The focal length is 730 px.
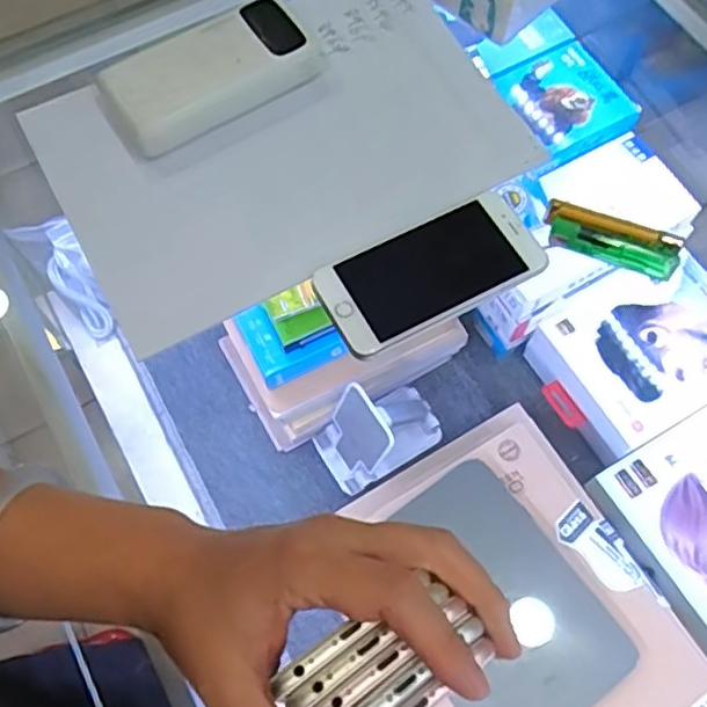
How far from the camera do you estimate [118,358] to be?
729 millimetres

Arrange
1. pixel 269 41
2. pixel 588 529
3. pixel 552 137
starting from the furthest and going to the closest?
1. pixel 552 137
2. pixel 588 529
3. pixel 269 41

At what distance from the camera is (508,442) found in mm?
608

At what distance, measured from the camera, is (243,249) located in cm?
44.5

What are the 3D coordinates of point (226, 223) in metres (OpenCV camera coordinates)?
(-0.078, -0.081, 0.451)

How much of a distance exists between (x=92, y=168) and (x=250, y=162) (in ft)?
0.325

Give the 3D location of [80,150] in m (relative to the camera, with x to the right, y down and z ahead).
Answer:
(-0.173, -0.129, 0.461)

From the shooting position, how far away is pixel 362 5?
0.530 metres

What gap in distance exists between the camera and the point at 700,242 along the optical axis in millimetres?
685

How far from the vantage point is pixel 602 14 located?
692 millimetres

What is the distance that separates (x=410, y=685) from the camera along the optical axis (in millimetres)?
234

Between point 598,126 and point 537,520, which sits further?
point 598,126

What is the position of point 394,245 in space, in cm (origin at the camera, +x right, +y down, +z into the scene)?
(2.5, -6.7, 44.9)

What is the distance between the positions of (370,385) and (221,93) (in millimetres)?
289

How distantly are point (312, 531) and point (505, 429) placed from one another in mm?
383

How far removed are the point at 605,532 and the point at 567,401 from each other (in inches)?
4.90

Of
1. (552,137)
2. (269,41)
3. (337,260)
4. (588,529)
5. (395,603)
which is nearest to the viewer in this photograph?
(395,603)

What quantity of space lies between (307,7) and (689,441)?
0.473m

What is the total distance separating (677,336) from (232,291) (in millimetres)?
425

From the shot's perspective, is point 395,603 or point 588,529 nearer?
point 395,603

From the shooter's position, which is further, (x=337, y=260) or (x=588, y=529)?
(x=588, y=529)

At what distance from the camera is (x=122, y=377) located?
2.392 feet

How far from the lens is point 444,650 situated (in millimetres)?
227
